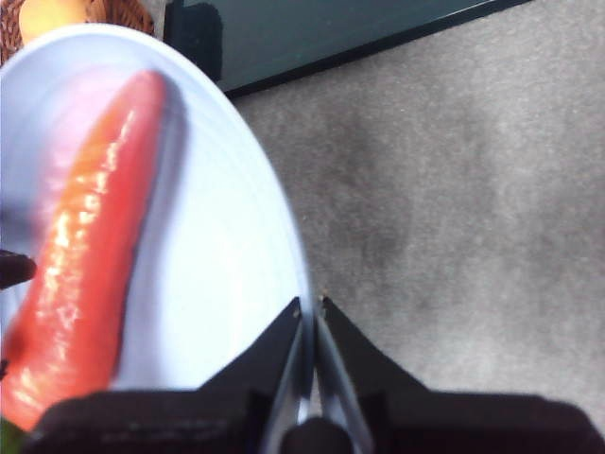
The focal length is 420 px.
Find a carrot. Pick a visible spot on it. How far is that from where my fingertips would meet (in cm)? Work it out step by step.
Where the fingertips would meet: pixel (313, 328), depth ≈ 12.3 cm
Carrot: pixel (86, 256), depth ≈ 17.4 cm
Forward = object depth - fingertip depth = 17.4 - 12.3 = 5.1 cm
Right of the fingertips ≈ -9.2 cm
Down from the fingertips ≈ -1.7 cm
Total distance = sqrt(forward^2 + right^2 + down^2) = sqrt(5.1^2 + (-9.2)^2 + (-1.7)^2) = 10.7 cm
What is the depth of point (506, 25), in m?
0.187
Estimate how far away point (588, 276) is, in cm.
15.7
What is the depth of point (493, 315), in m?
0.174
